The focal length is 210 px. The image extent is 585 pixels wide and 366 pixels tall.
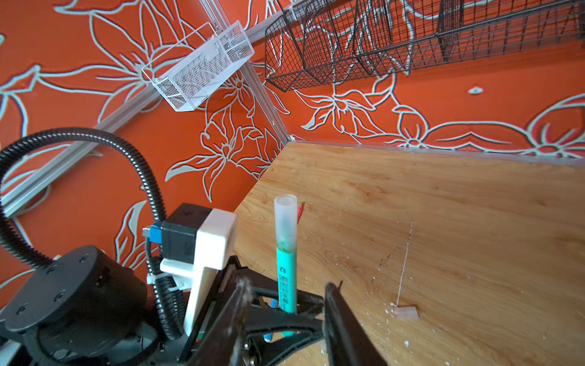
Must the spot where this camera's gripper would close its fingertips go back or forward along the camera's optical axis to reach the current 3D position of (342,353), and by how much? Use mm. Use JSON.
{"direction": "back", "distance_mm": 27}

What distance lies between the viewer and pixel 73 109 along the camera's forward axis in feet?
1.560

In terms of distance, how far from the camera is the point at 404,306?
1.150 ft

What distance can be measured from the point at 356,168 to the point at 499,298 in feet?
1.221

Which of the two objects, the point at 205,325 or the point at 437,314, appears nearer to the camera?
the point at 205,325

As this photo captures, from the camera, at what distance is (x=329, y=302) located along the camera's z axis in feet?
0.279

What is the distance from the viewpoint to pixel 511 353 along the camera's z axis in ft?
0.882

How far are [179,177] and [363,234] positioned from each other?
564 mm

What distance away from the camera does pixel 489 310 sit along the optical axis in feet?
0.990

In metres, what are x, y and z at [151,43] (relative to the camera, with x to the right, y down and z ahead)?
(-0.363, -0.341, 0.556)

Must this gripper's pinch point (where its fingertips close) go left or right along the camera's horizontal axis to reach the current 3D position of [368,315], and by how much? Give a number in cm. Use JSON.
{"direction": "right", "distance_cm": 15.0}

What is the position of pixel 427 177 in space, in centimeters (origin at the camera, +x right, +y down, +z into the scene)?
(33.4, 0.1, 48.2)

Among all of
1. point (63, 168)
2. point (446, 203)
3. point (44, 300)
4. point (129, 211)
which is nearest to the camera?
point (44, 300)

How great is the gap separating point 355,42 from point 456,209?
39.9 cm

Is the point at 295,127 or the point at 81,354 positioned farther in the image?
the point at 295,127

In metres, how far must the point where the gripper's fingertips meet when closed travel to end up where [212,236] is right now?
0.066

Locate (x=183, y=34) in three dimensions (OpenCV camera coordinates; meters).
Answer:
(-0.301, -0.393, 0.602)

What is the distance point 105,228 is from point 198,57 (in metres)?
0.486

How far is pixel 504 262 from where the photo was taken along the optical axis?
0.327 m

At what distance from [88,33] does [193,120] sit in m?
0.284

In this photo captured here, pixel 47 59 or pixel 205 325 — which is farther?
pixel 47 59

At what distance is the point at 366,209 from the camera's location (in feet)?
1.652

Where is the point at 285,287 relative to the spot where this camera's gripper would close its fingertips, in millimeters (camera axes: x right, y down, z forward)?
(1, 28, 62)

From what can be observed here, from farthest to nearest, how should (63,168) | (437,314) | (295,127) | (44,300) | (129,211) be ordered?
(295,127) → (129,211) → (63,168) → (437,314) → (44,300)

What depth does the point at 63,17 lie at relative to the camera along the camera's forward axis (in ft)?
1.457

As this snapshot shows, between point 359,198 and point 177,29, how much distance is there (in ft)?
2.229

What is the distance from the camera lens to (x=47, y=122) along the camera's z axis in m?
0.451
